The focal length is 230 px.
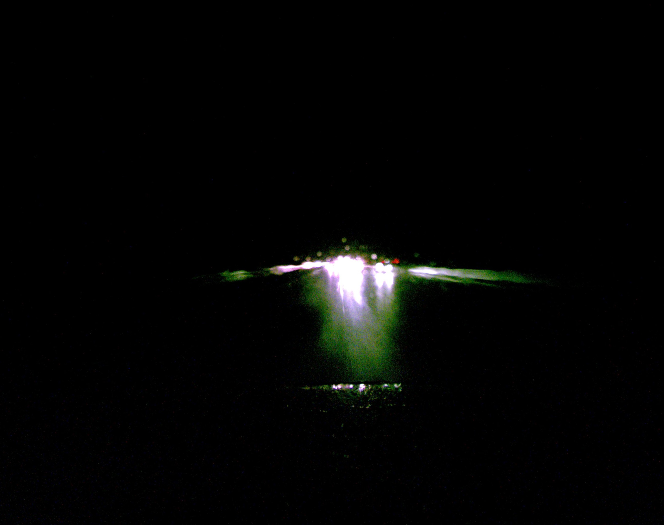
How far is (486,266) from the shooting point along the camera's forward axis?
15.2m

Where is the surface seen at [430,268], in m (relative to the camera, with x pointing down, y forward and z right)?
(0.30, 23.51, 9.80)

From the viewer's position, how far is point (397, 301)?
31.2ft

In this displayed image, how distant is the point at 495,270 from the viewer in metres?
14.2

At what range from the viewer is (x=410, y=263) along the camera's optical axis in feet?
102

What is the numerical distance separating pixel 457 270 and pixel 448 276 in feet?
4.75

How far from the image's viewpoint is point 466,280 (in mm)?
16534

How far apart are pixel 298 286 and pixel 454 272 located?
12292 mm

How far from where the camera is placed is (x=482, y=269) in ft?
50.3

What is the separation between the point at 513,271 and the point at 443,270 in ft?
26.1

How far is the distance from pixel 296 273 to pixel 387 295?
73.9 ft

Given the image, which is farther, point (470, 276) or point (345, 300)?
point (470, 276)

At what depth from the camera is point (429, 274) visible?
23.5m

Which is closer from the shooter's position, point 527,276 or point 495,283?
point 527,276

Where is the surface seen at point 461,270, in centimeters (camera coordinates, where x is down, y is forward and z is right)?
(39, 1771, 973)

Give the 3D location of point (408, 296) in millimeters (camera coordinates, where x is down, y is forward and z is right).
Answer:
(1432, 10608, 3419)

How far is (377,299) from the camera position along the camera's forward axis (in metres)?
10.1

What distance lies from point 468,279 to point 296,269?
86.5ft

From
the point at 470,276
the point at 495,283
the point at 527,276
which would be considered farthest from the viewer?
the point at 470,276

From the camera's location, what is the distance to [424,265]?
2576 centimetres

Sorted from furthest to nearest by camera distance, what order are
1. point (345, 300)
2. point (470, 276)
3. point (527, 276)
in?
1. point (470, 276)
2. point (527, 276)
3. point (345, 300)

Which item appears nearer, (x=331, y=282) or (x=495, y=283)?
(x=495, y=283)

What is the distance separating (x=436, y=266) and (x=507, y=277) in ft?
32.8
